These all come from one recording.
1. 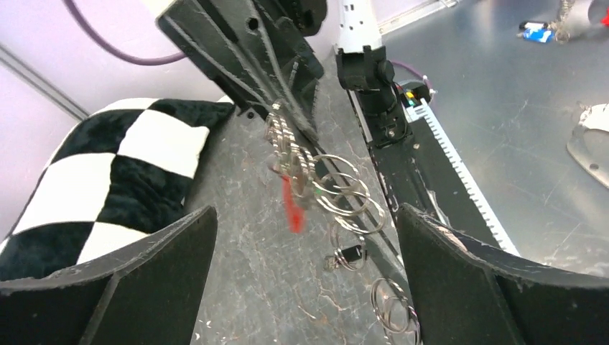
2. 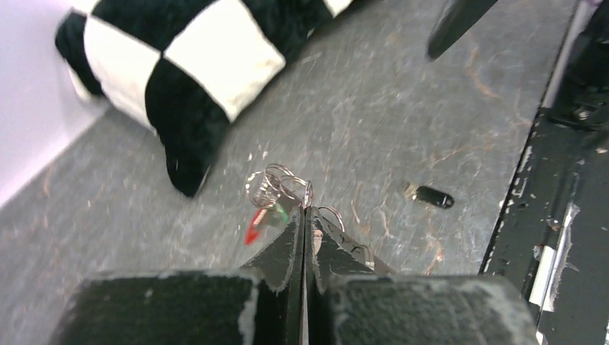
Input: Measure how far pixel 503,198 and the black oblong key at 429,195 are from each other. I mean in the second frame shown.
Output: roughly 89 mm
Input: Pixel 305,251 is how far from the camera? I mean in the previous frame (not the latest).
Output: roughly 507 mm
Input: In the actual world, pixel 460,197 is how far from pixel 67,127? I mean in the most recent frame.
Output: roughly 702 mm
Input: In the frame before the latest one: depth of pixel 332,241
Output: roughly 498 mm
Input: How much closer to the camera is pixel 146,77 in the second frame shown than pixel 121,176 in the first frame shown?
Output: 149 mm
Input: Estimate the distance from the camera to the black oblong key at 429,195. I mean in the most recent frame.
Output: roughly 406 mm
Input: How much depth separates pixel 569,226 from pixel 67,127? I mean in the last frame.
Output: roughly 239 mm
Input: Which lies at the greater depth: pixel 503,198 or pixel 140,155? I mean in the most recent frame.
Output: pixel 140,155
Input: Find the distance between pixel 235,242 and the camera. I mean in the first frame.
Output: roughly 573 mm
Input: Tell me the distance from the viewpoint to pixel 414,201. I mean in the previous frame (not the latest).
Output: roughly 481 mm
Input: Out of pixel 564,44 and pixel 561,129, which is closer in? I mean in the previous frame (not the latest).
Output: pixel 561,129
